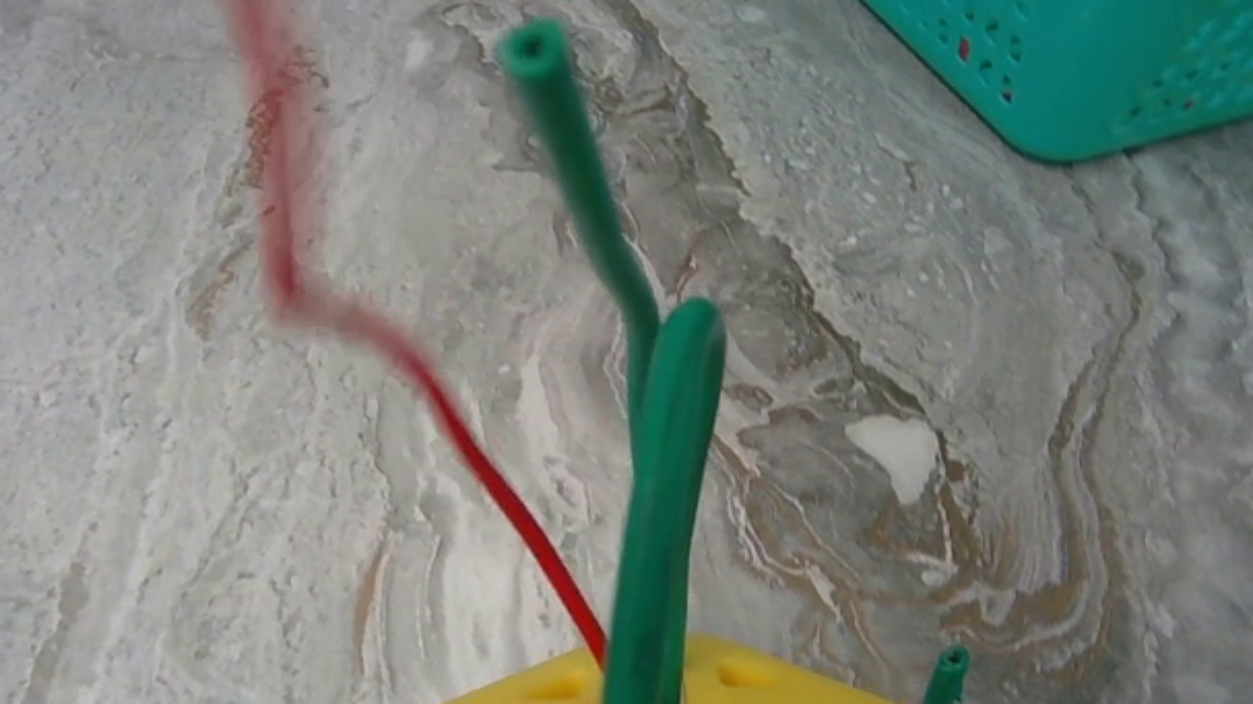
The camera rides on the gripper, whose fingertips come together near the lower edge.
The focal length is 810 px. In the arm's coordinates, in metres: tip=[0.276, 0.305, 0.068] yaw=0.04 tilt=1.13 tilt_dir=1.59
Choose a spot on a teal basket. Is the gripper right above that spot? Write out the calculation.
Teal basket: at (1103, 15)
Going straight down, the gripper lands at: (649, 681)
Error right in the image ≈ 0.106 m
Error up in the image ≈ 0.145 m
Image right, in the arm's axes = (cos(yaw), sin(yaw)) = (cos(0.04), sin(0.04)) = (0.999, 0.040)
Image up, in the arm's axes = (-sin(yaw), cos(yaw)) = (-0.040, 0.999)
Move = error right · image right + error up · image up = 0.106 · (0.999, 0.040) + 0.145 · (-0.040, 0.999) = (0.100, 0.149) m
New position = tip + move = (0.276, 0.305) + (0.100, 0.149) = (0.376, 0.454) m
Distance to move = √(0.100² + 0.149²) = 0.179 m
Lined up (within 0.02 m)? 0.179 ≥ 0.02, so no
